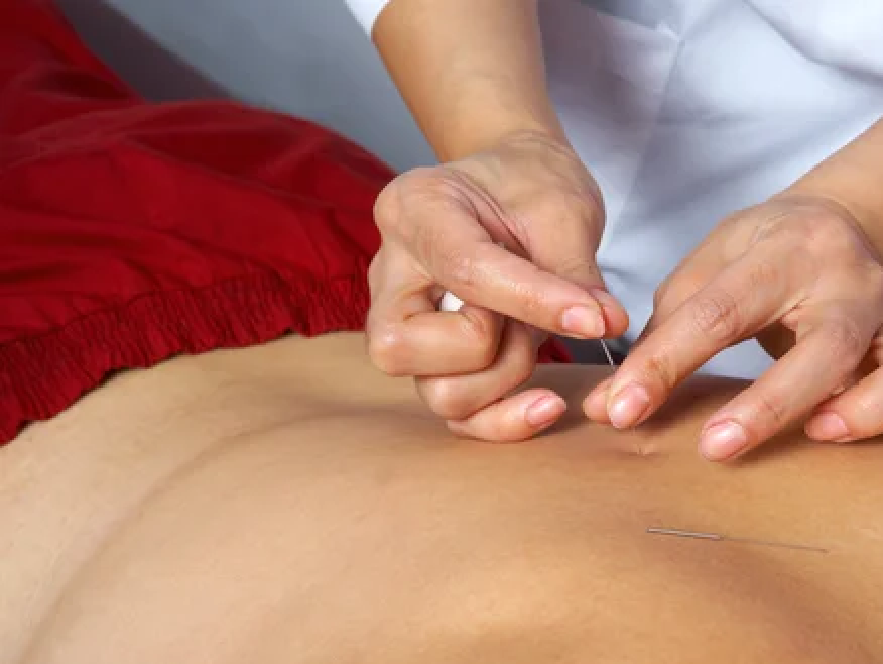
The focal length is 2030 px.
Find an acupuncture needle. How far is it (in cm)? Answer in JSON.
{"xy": [732, 539], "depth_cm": 71.0}
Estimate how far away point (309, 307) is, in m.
0.936
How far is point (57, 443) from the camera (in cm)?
87.4
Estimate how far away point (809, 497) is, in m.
0.729
